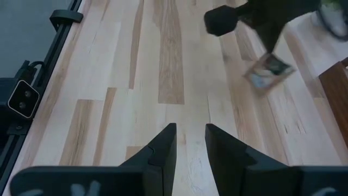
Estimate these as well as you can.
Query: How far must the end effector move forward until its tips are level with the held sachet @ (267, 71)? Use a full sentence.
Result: In the gripper's forward direction, the gap from the tips to the held sachet @ (267, 71) measures 214 mm.
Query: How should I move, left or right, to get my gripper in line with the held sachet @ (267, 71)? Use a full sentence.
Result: Relative to my fingers, the held sachet @ (267, 71) is on my right.
